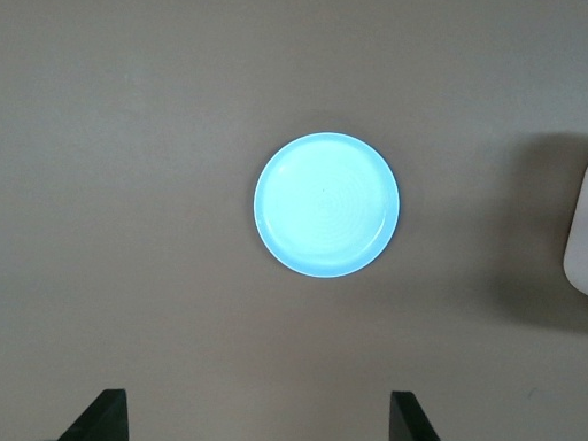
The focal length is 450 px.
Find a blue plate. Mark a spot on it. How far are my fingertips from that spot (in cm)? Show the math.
Where the fingertips would meet: at (258, 416), depth ≈ 16.4 cm
Blue plate: at (326, 203), depth ≈ 58.6 cm
Ahead = object depth − fingertip depth = 58.6 − 16.4 = 42.2 cm
Right of the fingertips ≈ 6.4 cm
Down from the fingertips ≈ -12.1 cm
Straight-line distance = √(ahead² + right² + down²) = √(42.2² + 6.4² + (-12.1)²) = 44.4 cm
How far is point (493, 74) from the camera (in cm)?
55.6
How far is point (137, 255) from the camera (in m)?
0.615
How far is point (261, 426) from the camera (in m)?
0.650
